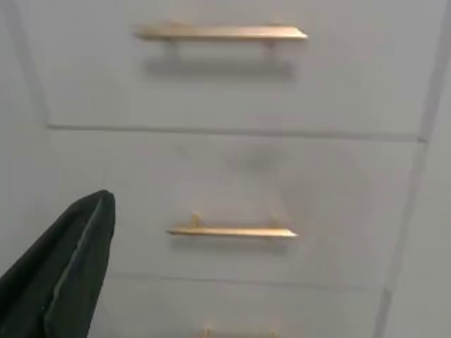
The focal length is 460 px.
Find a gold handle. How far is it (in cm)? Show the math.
Pixel: (158, 31)
Edges: (135, 31), (304, 33)
Size in the image = sqrt((304 - 135)**2 + (33 - 31)**2) = 169 px
Actual size ~ 15.3 cm
Distance = focal length * actual size / size in the image = 460 * 15.3 / 169 = 41.6 cm
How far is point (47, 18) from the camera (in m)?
0.42
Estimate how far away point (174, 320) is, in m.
0.69
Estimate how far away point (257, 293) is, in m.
0.64
